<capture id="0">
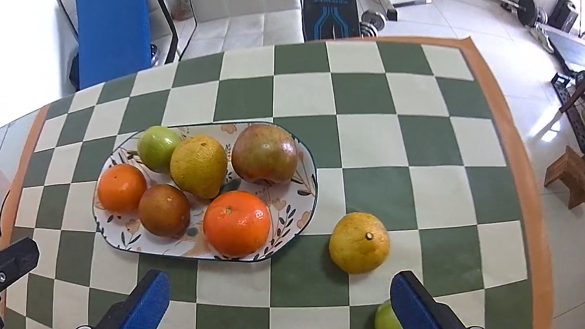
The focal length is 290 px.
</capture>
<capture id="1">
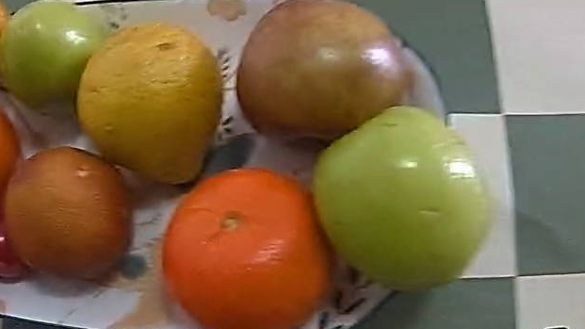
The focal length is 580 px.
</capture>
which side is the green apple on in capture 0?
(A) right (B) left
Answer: A
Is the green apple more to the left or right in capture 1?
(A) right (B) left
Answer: A
